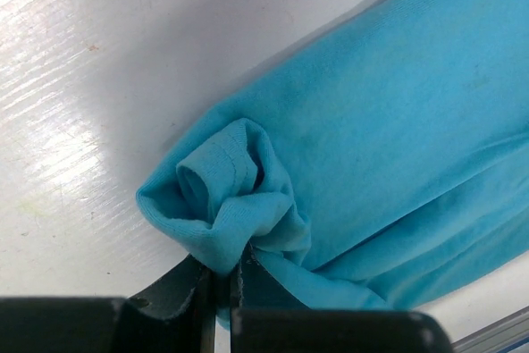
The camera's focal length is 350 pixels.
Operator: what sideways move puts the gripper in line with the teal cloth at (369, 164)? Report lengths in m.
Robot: right by 0.062 meters
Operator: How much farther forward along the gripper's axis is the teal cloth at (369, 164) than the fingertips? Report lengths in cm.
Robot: 3.0 centimeters
